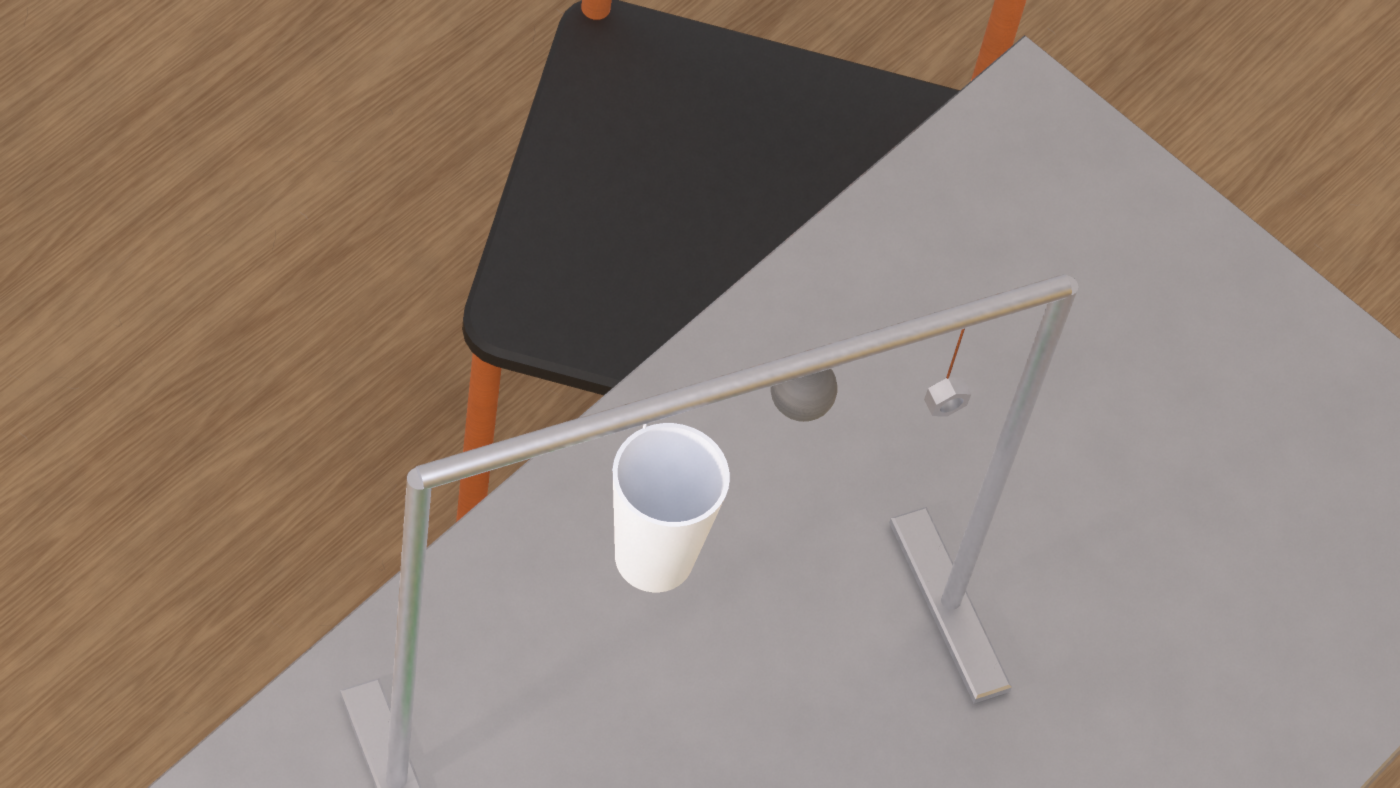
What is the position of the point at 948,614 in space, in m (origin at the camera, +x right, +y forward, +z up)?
(0.186, 2.710, -0.165)

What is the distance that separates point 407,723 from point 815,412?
0.41 meters

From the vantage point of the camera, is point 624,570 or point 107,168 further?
point 107,168

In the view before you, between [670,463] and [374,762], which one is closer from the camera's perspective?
[670,463]

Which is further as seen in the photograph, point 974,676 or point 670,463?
point 974,676

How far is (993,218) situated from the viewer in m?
2.90

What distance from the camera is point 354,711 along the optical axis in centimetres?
262.1

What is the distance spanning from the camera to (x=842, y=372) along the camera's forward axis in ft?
9.25

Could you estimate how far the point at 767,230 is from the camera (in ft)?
11.09

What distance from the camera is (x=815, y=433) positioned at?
2.79 m

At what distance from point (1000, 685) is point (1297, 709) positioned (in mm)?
228

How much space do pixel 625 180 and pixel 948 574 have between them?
0.79m

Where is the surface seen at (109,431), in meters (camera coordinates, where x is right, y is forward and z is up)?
(-0.607, 3.723, -0.039)

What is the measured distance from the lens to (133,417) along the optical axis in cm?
373.4

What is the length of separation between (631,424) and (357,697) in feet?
1.59

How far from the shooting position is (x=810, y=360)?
7.443 feet

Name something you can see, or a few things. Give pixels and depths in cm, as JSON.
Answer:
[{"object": "ball", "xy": [806, 396], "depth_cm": 228.6}, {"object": "nut", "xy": [947, 396], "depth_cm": 237.0}]

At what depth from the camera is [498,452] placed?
2.21 meters
